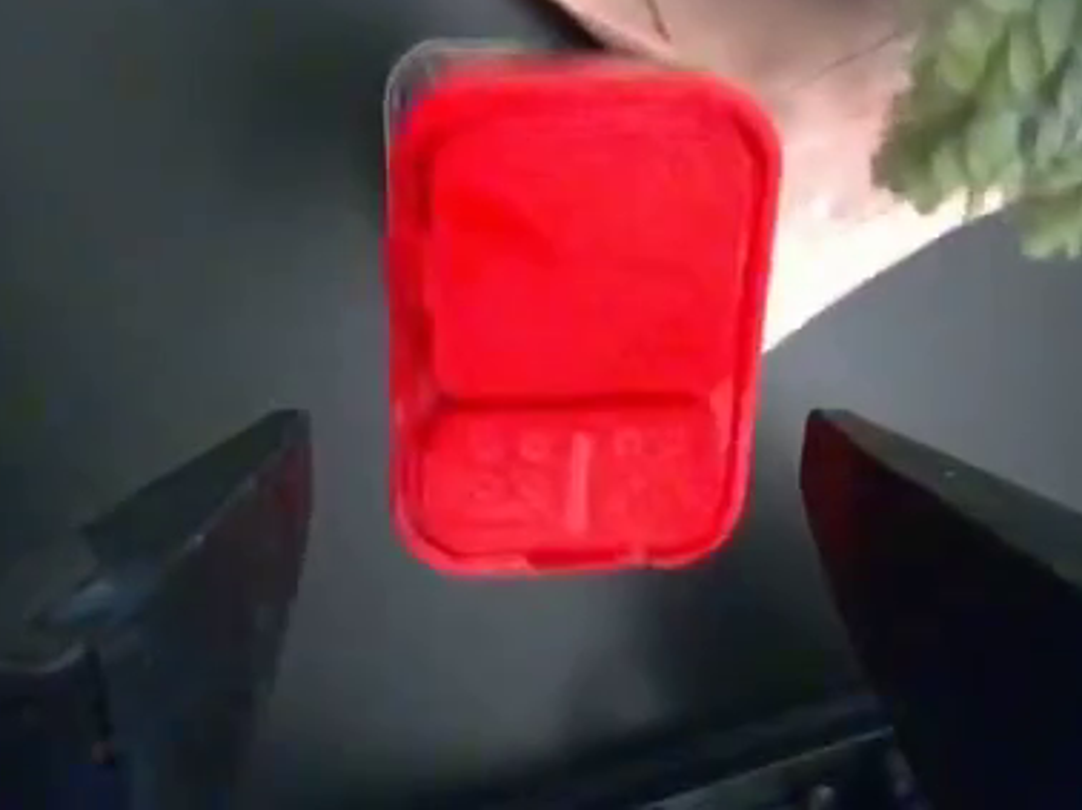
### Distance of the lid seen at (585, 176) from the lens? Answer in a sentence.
The lid seen at (585, 176) sits 4.2 inches from the camera.

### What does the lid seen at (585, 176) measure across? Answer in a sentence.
The breadth of the lid seen at (585, 176) is about 1.8 inches.

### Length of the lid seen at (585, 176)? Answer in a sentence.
Judging from the image, the lid seen at (585, 176) is about 2.5 inches long.

